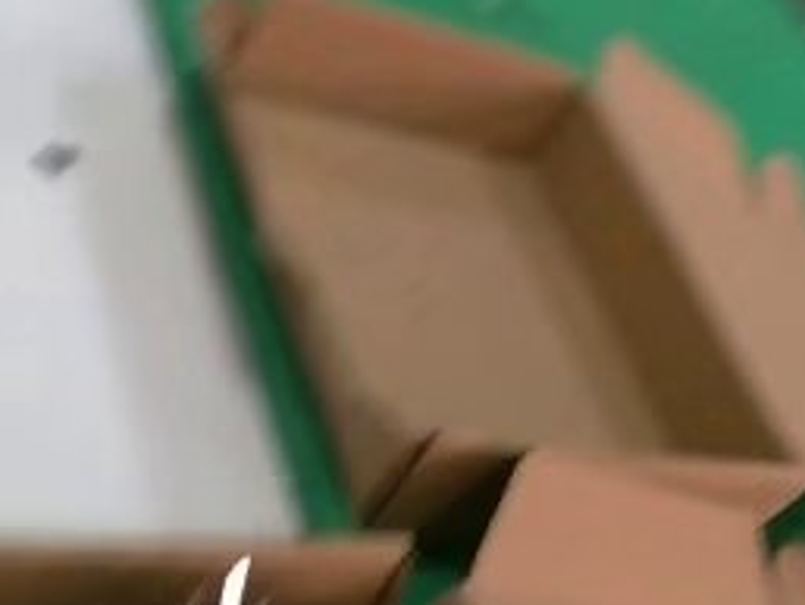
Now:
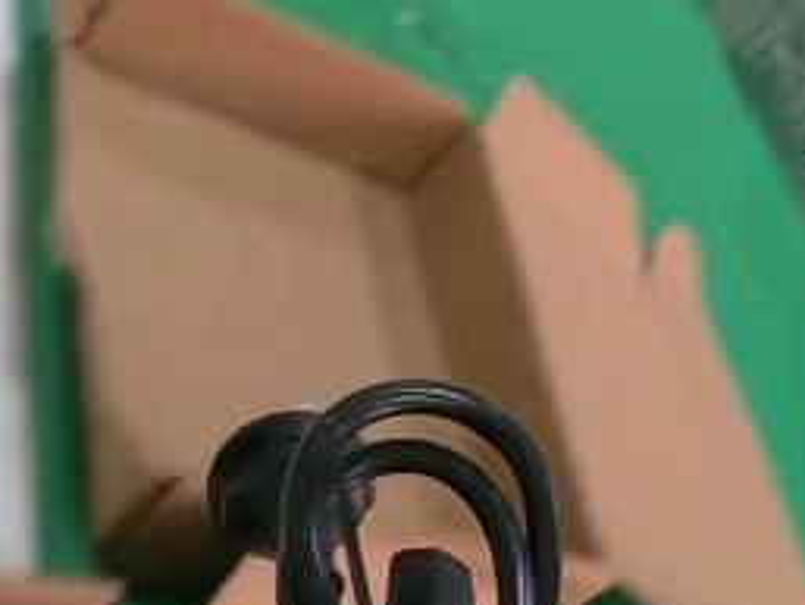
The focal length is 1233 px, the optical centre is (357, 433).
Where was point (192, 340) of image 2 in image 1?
[385, 324]
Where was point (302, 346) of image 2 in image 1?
[477, 316]
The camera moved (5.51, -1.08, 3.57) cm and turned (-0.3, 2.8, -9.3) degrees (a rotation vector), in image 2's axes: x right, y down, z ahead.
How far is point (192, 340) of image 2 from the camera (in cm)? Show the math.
In image 1: (385, 324)
Lens distortion: small
Corrected for the turn = (385, 324) rotated by (0.3, -2.8, 9.3) degrees = (343, 319)
Parallax in x = 343 - 192 = 151 px
Pixels from centre = 343 - 357 = -14 px
Depth = (focal length * move right - pixels from centre * move ahead) / parallax = (1233 * 5.51 - (-14) * 3.57) / 151 = (6793.83 - (-49.98)) / 151 = 6843.81 / 151 = 45.3 cm
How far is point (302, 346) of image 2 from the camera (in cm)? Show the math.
In image 1: (477, 316)
Lens distortion: small
Corrected for the turn = (477, 316) rotated by (0.3, -2.8, 9.3) degrees = (434, 326)
Parallax in x = 434 - 302 = 132 px
Pixels from centre = 434 - 357 = 77 px
Depth = (focal length * move right - pixels from centre * move ahead) / parallax = (1233 * 5.51 - 77 * 3.57) / 132 = (6793.83 - 274.89) / 132 = 6518.94 / 132 = 49.4 cm
